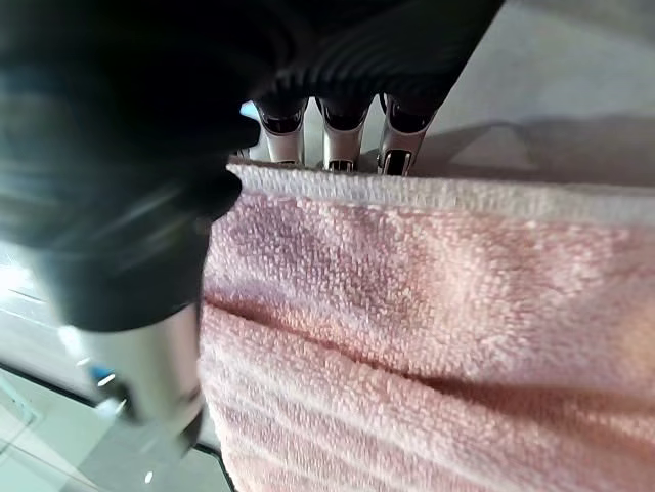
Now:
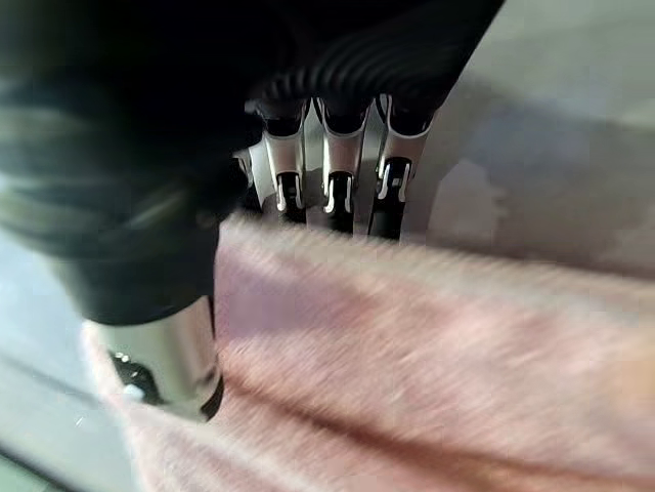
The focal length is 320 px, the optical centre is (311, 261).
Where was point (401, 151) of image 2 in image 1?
on the gripper
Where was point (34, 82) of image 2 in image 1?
on the gripper
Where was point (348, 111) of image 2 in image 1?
on the gripper
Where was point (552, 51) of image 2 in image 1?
out of view
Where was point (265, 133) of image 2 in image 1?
on the gripper
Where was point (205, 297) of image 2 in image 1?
on the gripper
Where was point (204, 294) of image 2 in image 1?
on the gripper
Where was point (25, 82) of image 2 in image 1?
on the gripper
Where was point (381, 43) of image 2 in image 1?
on the gripper
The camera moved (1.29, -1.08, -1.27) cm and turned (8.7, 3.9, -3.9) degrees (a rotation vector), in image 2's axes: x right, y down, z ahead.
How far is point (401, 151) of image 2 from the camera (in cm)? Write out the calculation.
In image 1: it moves with the camera, so can't triangulate
Depth ≈ 12.7 cm
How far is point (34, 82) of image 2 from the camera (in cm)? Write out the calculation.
In image 1: it moves with the camera, so can't triangulate
Depth ≈ 4.1 cm
